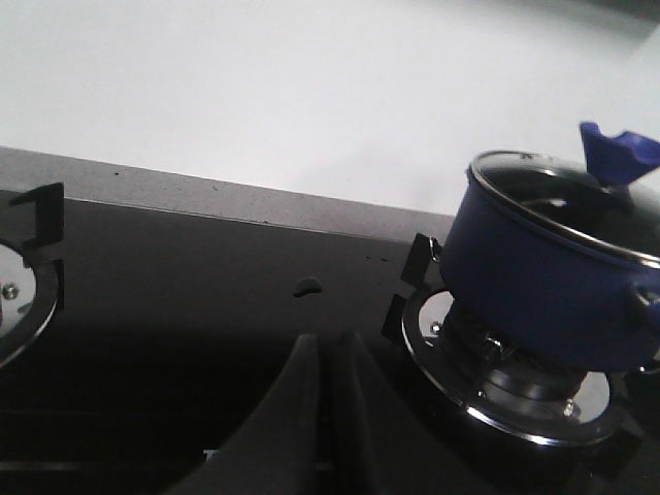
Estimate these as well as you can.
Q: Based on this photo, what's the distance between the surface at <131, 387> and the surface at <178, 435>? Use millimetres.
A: ~47 millimetres
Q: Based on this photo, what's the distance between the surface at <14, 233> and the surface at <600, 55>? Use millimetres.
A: ~611 millimetres
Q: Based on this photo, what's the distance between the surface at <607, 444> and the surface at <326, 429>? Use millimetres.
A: ~328 millimetres
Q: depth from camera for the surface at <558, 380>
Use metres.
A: ~0.351 metres
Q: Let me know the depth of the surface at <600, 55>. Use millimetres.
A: ~577 millimetres
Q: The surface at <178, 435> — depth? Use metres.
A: ~0.293 metres
